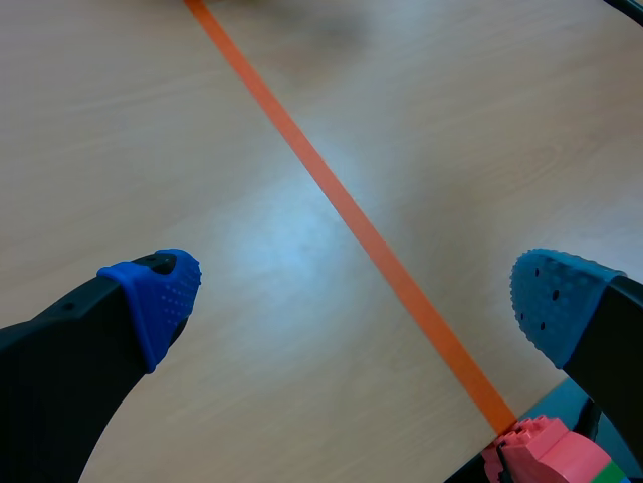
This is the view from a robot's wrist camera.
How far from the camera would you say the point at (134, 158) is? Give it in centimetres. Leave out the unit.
33.7

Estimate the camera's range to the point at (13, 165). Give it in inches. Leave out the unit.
12.5

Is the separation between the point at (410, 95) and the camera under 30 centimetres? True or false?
False.

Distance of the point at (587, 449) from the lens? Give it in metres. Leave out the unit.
0.232

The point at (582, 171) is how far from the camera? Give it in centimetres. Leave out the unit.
40.7

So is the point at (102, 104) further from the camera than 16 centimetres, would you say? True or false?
True.

